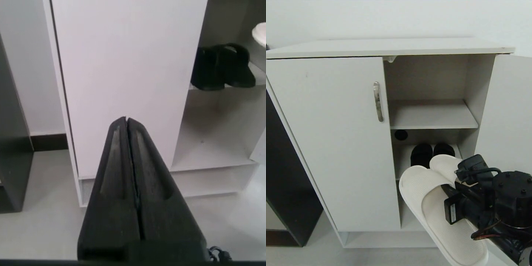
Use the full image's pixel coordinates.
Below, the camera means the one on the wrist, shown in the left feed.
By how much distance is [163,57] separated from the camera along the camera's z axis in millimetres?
468

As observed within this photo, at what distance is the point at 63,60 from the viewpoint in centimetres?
43.8

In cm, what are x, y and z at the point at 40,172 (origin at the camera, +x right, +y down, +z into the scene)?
(-33.6, 14.3, 83.3)

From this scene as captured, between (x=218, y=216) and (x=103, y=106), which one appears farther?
(x=218, y=216)

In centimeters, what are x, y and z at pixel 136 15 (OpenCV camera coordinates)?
(0.6, -19.9, 41.1)

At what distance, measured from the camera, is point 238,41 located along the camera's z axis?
2.534 feet

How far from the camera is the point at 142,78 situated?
488 mm

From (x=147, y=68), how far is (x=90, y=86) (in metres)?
0.119

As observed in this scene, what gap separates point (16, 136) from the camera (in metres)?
0.732

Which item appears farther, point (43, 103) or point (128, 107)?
point (43, 103)

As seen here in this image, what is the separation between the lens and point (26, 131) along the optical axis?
843mm

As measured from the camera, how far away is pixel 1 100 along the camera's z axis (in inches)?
24.81

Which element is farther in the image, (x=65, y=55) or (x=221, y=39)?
(x=221, y=39)

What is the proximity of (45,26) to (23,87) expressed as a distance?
0.214 metres

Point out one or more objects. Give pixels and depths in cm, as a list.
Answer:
- black slippers (225, 65): 64.5 cm

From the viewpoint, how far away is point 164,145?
621 millimetres

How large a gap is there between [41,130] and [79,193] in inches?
12.53

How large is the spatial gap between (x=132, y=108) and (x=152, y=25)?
17.4 cm
